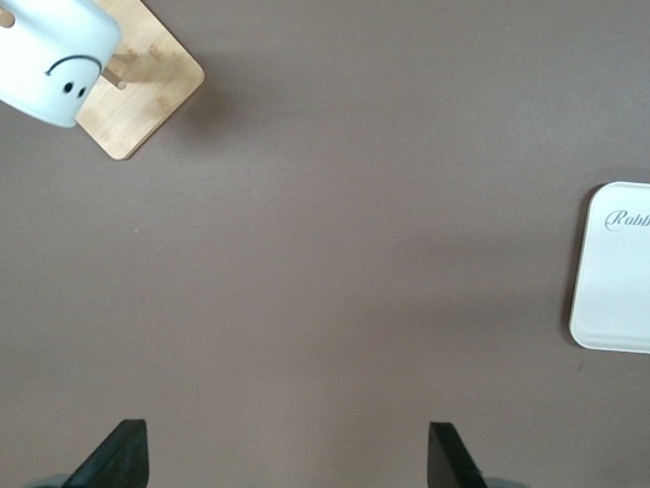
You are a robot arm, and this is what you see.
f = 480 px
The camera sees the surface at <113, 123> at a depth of 24 in.
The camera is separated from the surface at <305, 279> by 25 in.
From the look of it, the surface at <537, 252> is 25 in from the camera.
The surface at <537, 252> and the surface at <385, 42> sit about 13 in from each other.
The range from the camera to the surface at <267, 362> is 25 in.
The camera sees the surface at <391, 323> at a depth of 25 in.
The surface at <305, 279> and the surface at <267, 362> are 5 in apart.
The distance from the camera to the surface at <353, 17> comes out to 23 in.
